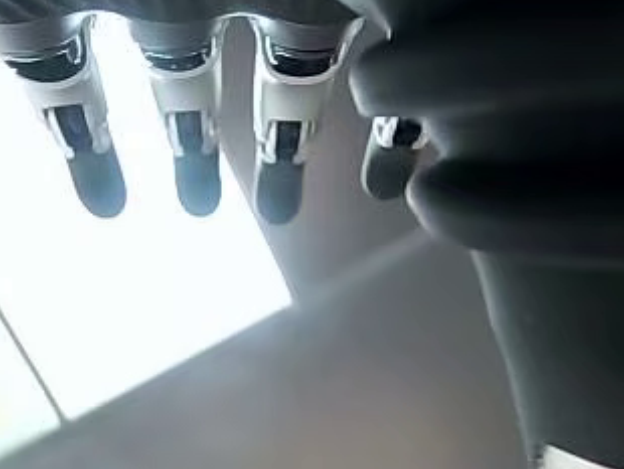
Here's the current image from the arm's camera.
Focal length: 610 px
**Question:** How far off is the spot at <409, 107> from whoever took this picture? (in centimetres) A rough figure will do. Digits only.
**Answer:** 7

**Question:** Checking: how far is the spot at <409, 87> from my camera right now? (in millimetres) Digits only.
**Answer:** 69

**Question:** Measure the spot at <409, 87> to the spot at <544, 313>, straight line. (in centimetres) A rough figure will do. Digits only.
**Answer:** 3

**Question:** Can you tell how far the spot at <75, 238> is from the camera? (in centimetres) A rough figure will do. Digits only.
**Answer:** 170

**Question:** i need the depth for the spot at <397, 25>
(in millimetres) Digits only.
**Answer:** 69

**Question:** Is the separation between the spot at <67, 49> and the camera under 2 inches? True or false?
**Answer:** False.

